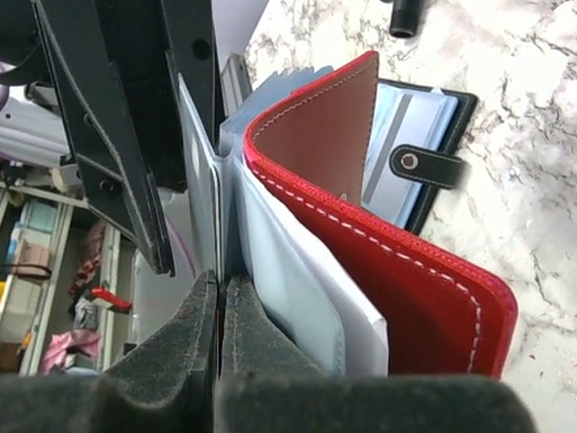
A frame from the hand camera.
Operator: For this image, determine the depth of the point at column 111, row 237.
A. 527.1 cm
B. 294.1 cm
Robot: B.
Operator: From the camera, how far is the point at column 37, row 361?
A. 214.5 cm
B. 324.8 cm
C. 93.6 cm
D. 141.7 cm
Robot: A.
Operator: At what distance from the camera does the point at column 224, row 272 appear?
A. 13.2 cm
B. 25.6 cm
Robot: A.
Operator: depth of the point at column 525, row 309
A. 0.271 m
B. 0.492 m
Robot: A.
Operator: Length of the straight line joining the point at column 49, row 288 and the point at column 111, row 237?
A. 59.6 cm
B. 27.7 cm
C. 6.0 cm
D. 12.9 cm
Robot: A.
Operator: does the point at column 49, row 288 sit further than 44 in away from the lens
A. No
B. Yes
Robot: B.
